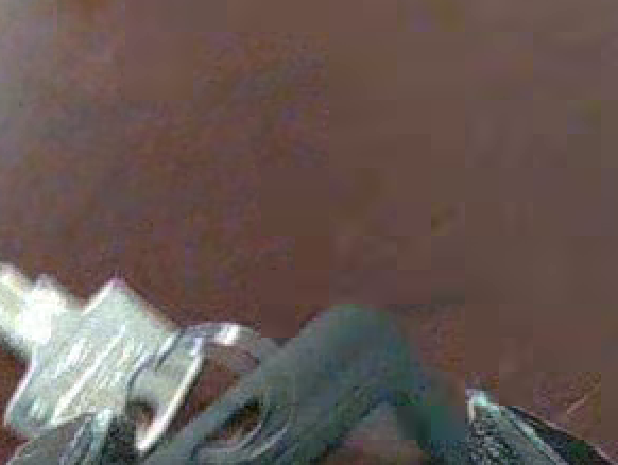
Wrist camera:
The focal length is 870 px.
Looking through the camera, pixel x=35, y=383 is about 11.1 cm away.
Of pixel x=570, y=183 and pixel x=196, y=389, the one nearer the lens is pixel x=196, y=389.
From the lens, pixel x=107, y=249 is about 12.1 cm away.
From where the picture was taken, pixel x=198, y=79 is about 13.7 cm away.
